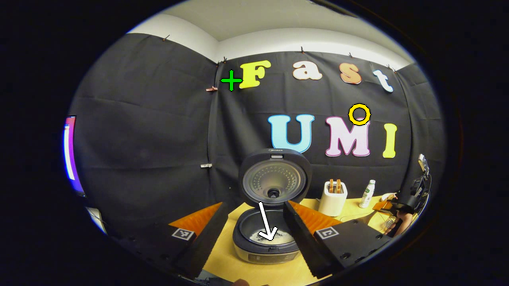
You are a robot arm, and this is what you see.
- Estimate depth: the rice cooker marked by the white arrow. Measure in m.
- 0.344 m
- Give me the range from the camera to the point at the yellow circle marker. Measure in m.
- 0.674 m
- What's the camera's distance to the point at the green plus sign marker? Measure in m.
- 1.022 m
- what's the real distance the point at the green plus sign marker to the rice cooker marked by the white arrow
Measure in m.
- 1.291 m
